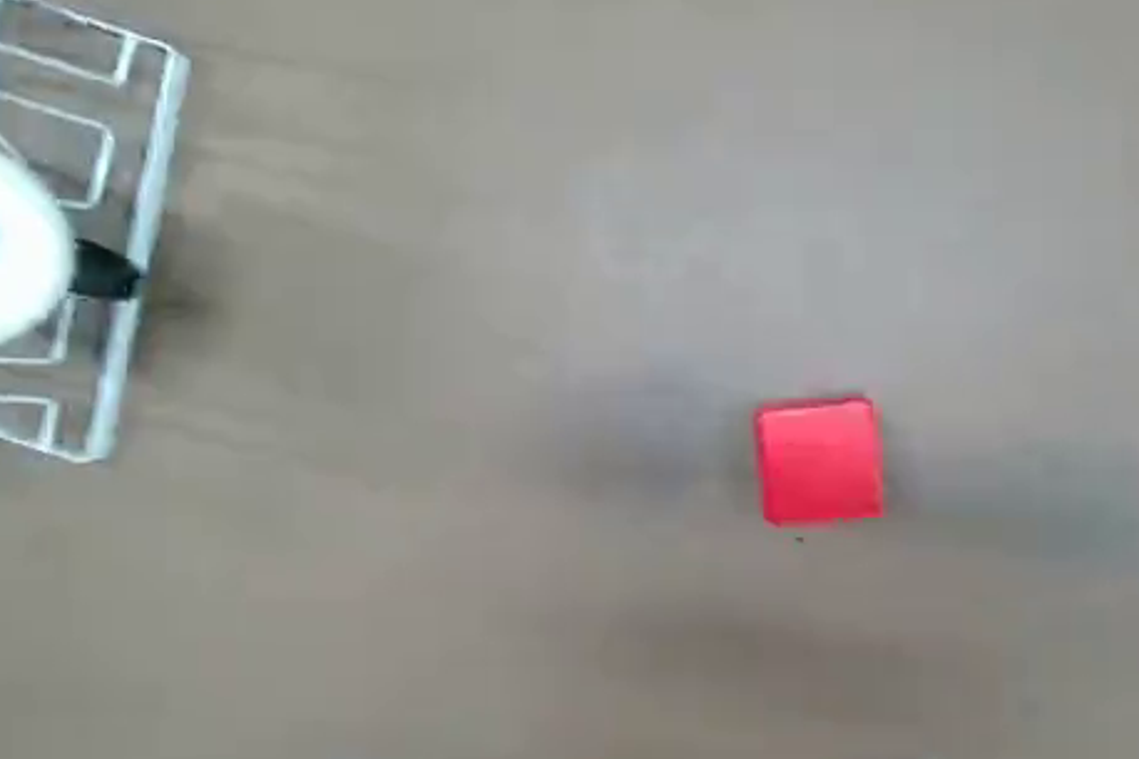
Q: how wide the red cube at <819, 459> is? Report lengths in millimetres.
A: About 51mm.
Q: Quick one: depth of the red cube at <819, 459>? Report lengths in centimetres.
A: About 39.2cm.
